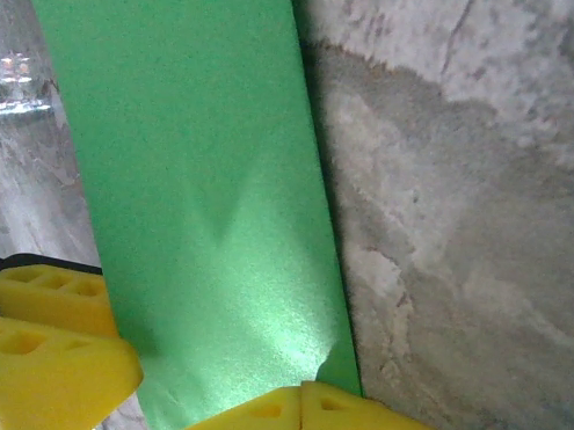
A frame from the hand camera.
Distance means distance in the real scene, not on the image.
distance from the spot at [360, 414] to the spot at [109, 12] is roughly 0.096 meters
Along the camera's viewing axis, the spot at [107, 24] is 0.103 meters out.
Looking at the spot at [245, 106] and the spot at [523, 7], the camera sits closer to the spot at [523, 7].
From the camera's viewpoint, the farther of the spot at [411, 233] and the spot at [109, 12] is the spot at [109, 12].
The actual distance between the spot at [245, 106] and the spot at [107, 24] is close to 0.048 meters.
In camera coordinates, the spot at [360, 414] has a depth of 0.074 meters.
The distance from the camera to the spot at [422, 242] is 0.060 meters.
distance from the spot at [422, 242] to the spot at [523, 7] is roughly 0.029 meters
